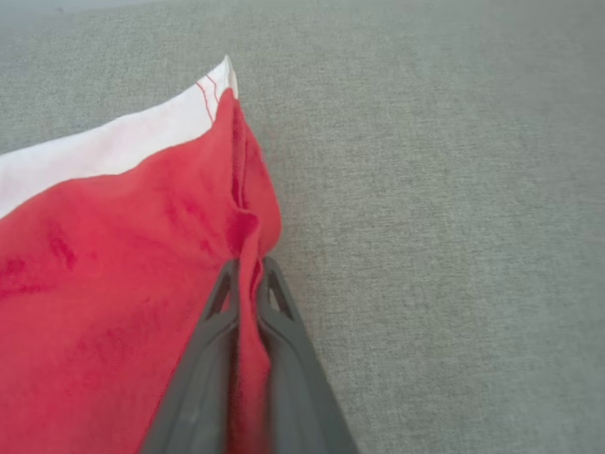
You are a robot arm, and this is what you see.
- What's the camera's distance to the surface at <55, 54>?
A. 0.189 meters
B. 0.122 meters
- A
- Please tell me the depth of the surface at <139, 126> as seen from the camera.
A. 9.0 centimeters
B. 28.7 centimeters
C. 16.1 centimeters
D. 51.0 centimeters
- C
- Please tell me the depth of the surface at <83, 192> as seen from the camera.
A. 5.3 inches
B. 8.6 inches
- A
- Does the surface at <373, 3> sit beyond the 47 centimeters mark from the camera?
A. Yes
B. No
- B
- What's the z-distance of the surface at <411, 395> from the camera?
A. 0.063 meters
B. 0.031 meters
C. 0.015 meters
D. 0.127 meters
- D
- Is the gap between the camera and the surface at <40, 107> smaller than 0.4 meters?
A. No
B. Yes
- B
